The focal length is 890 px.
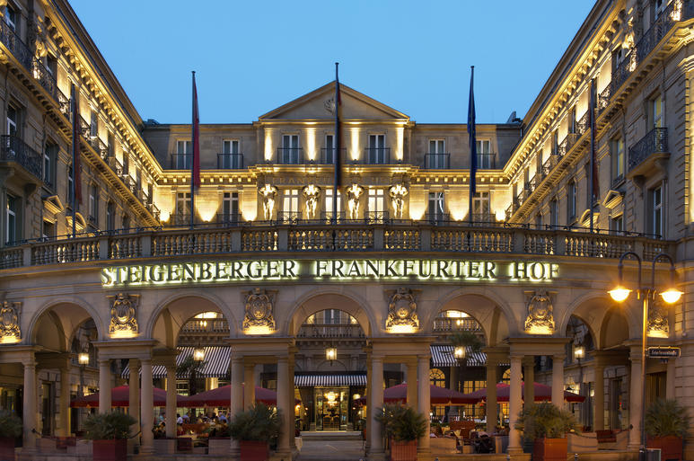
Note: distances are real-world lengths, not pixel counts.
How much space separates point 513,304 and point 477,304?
137 inches

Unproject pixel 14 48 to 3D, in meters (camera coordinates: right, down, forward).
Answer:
(-13.44, -7.34, 36.12)

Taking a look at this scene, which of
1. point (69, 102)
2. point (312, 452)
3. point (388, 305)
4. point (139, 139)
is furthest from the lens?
point (139, 139)

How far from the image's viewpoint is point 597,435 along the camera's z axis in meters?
32.4

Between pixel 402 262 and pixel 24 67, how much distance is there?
60.9ft

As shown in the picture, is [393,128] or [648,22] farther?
[393,128]

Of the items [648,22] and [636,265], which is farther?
[648,22]

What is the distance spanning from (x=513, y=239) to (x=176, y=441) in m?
13.0

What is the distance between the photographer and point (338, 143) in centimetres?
3588

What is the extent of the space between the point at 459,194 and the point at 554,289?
35.8 metres

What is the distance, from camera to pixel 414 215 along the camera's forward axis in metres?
63.6

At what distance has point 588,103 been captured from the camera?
44.3 metres

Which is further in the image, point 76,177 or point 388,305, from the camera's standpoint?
point 76,177

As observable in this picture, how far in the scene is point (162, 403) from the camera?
122 feet

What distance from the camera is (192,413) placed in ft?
189

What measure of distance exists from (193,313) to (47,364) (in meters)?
6.38

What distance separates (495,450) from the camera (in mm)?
30688

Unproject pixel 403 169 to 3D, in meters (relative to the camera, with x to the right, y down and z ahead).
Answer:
(3.95, -4.27, 62.41)

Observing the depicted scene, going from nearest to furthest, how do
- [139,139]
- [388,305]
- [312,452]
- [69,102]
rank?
[388,305], [312,452], [69,102], [139,139]

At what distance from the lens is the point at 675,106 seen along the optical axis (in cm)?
3297

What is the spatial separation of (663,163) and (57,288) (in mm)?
22502

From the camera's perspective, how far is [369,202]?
62531 mm

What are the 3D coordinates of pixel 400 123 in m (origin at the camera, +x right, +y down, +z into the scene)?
(3.82, -7.58, 63.34)
